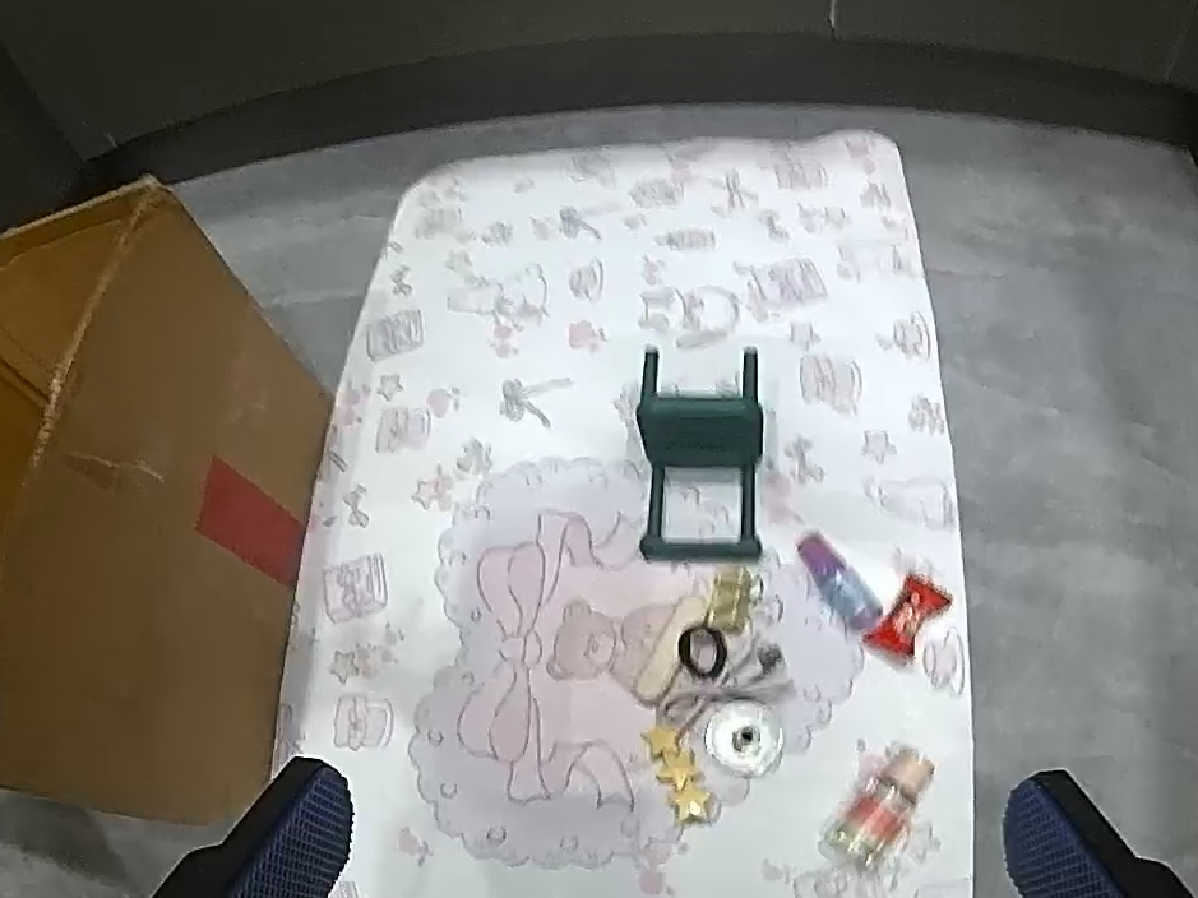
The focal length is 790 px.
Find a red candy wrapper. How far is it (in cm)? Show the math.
Pixel: (894, 633)
Endpoints: (884, 651), (933, 584)
Apparent span = √((933 − 884)² + (651 − 584)²) = 83 px
Actual span ≈ 4.4 cm
Depth = focal length × actual span / apparent span = 790 × 4.4 / 83 = 41.9 cm
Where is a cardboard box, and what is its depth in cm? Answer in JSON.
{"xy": [72, 472], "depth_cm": 25.3}
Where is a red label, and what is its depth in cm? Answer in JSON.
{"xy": [241, 518], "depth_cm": 38.4}
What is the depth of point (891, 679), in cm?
39.1
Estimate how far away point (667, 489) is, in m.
0.442
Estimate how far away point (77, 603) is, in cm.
25.7
